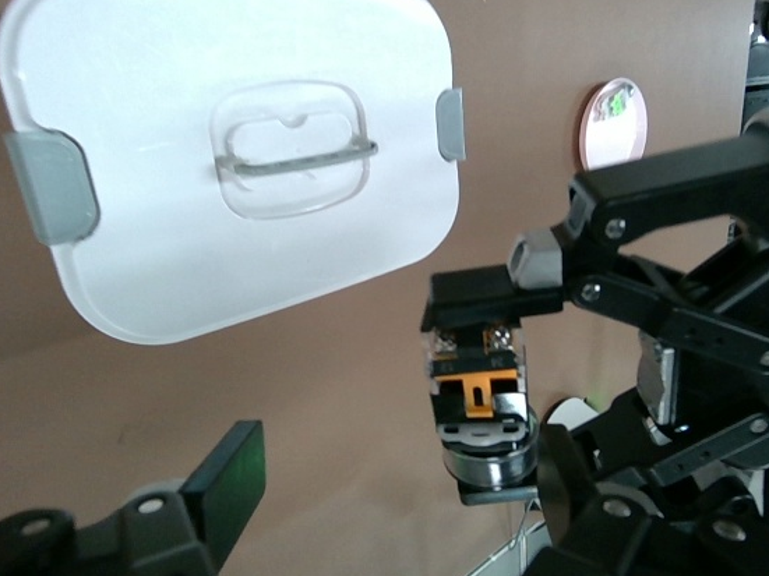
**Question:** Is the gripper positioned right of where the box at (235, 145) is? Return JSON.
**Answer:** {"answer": true}

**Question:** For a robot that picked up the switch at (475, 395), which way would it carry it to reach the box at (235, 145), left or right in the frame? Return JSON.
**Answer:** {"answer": "left"}

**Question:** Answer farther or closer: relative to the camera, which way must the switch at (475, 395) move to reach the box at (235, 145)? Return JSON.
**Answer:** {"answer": "farther"}

